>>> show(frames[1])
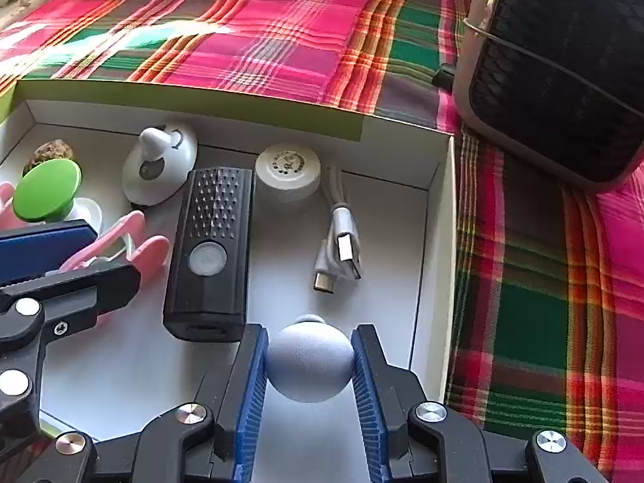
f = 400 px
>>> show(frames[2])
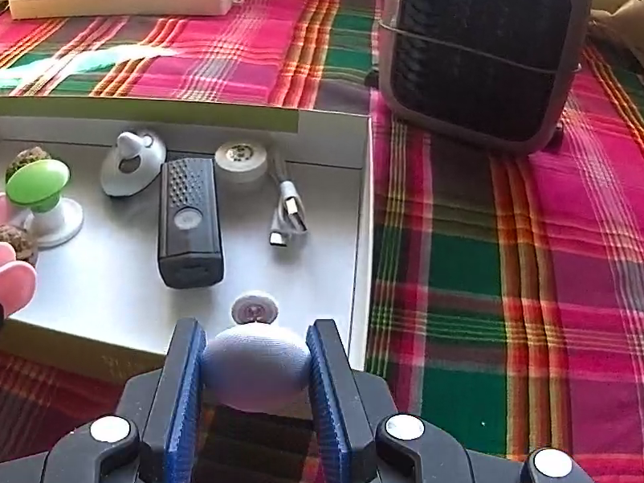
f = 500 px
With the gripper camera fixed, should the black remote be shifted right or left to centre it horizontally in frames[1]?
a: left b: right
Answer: b
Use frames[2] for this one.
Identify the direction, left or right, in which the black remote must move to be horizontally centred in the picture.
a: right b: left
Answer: a
